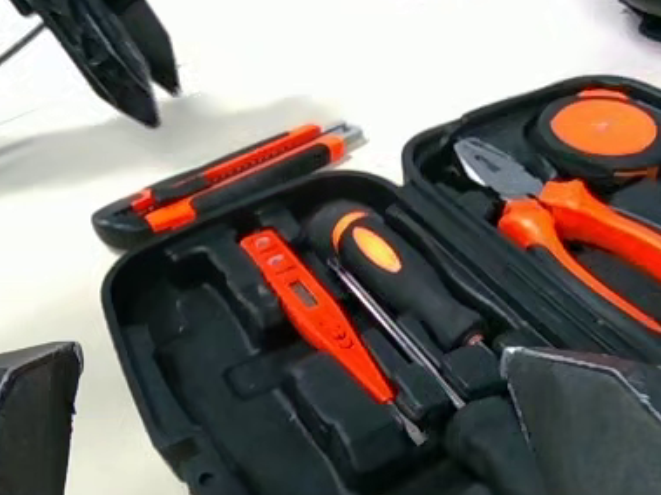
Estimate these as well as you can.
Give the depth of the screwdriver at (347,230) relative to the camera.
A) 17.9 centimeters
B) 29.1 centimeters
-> B
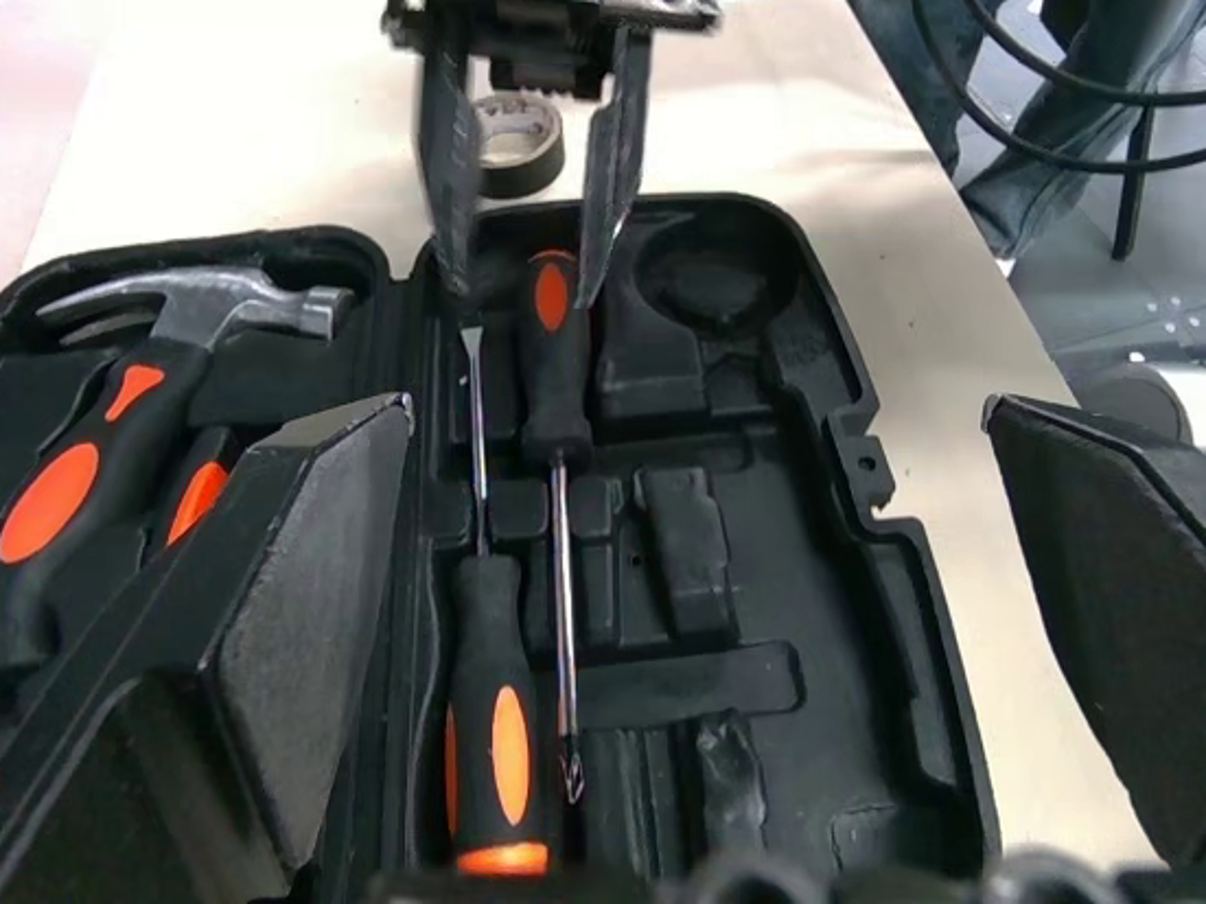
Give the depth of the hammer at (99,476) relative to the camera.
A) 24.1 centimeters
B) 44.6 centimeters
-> A
